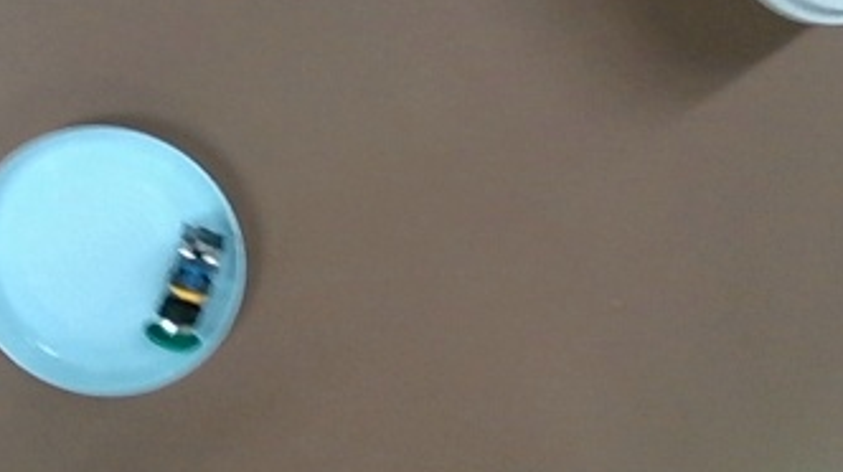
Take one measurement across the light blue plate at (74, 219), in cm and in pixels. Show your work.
Real span ~ 18.3 cm
Opposite edges: (104, 128), (104, 394)
Apparent span = 394 - 128 = 266 px
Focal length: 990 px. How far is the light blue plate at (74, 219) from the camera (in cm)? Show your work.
Distance from the camera = focal length * real span / apparent span = 990 * 18.3 / 266 = 68.1 cm
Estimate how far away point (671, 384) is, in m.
0.700
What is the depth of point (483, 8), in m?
0.646
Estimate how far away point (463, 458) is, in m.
0.706
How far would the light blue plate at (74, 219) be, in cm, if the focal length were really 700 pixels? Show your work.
Distance from the camera = focal length * real span / apparent span = 700 * 18.3 / 266 = 48.2 cm
